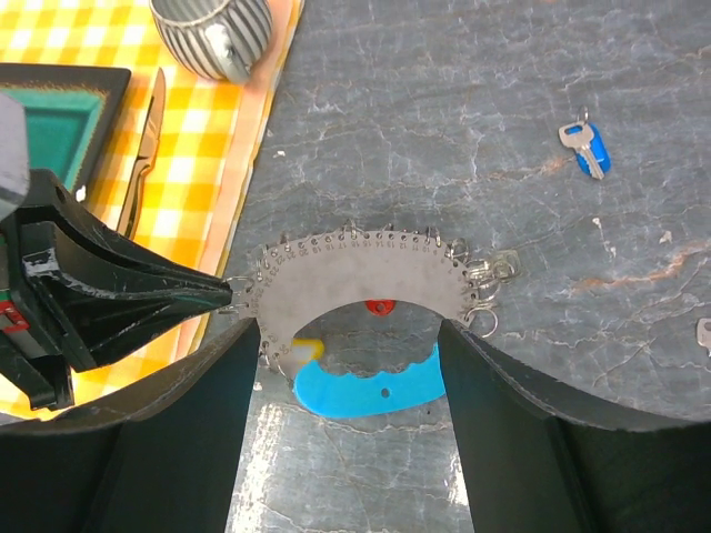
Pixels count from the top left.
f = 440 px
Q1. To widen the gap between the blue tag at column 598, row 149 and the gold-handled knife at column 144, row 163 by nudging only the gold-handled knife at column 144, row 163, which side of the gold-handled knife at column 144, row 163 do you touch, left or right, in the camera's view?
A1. right

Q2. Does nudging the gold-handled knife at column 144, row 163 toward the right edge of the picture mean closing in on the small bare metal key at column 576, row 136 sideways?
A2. yes

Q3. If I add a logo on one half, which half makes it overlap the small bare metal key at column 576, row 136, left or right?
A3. right

